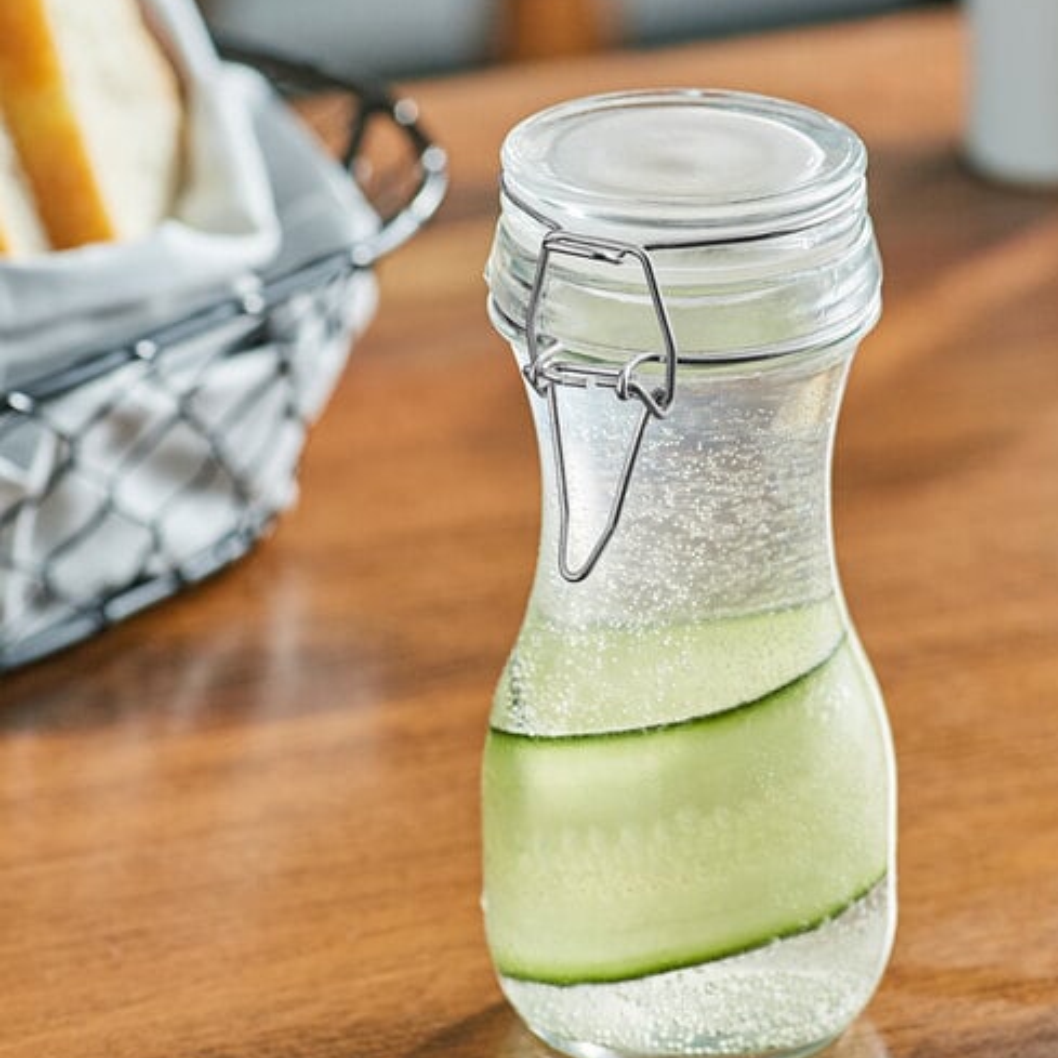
The length of the wire bail clasp at (593, 375) is what in cm? 5.2
Quick check: width of the wire bail clasp at (593, 375) in cm? 2.3
Planning a pinch grasp: is the bottle lid at (686, 228) narrower than the 2.7 cm finger gap? Answer yes or no. no
Camera-to-wire bail clasp at (593, 375) range in cm? 55.0
Could a parallel gripper set to 7.6 cm close around the cucumber slice at (686, 831)? Answer yes or no. yes
Find the depth of the bottle lid at (686, 228). In cm, please. 53.7
